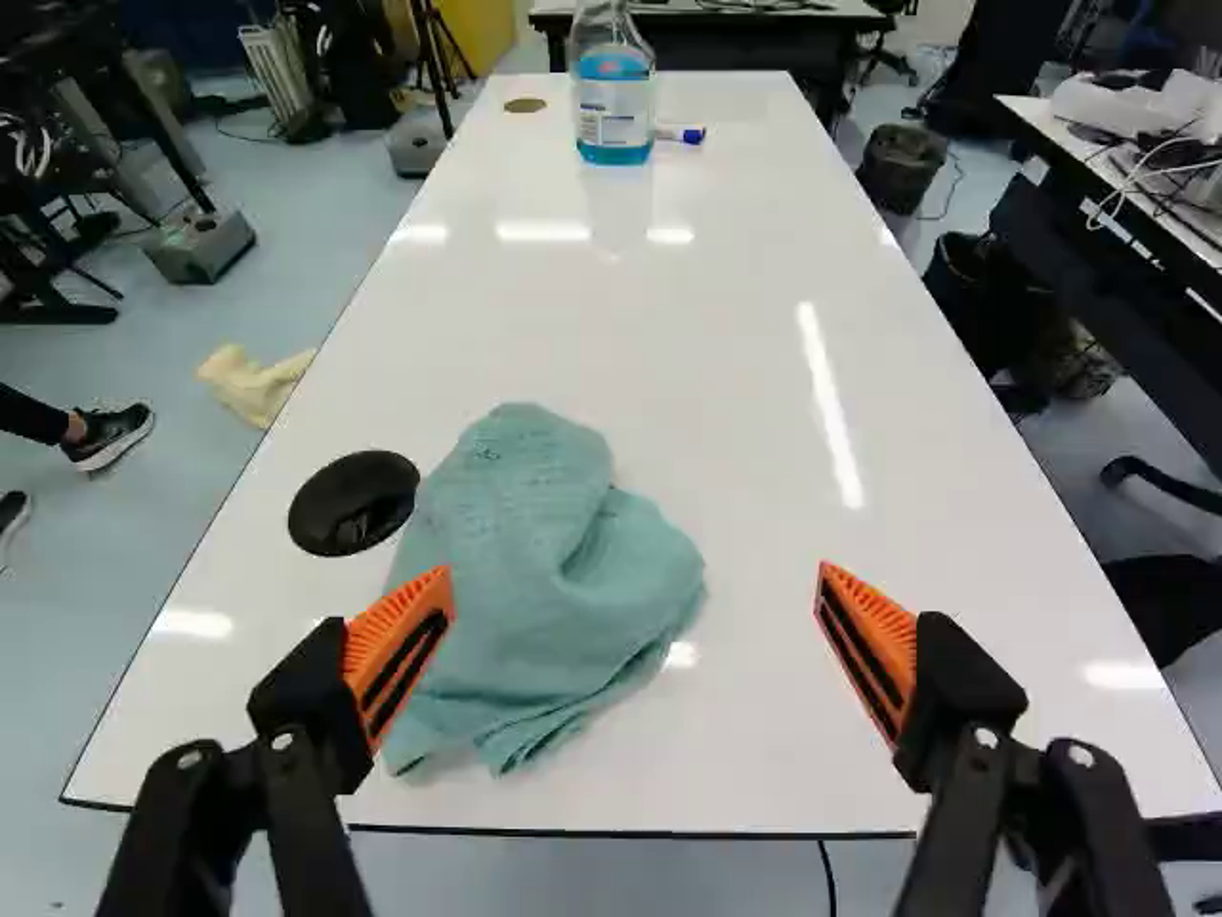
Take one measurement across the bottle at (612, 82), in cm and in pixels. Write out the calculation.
True size ≈ 10.6 cm
Endpoints: (571, 82), (653, 82)
Size in the image = 653 - 571 = 82 px
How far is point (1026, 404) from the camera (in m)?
1.412
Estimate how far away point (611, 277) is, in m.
0.479
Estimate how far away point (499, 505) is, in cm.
22.2
